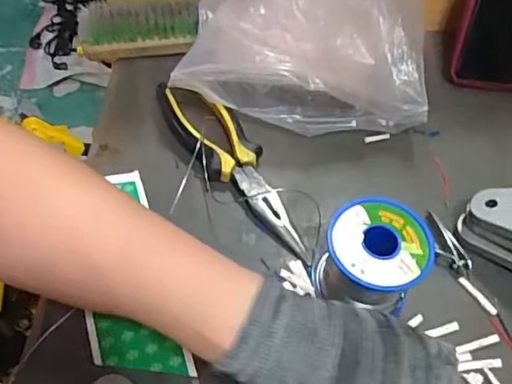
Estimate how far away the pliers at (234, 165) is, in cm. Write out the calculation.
Edges: (165, 83), (308, 269)
Actual size parallel to the image plane ≈ 18.3 cm
Size in pixels = √((308 - 165)² + (269 - 83)²) = 235 px
Focal length ≈ 550 px
Distance = focal length × actual size / size in pixels = 550 × 18.3 / 235 = 42.8 cm
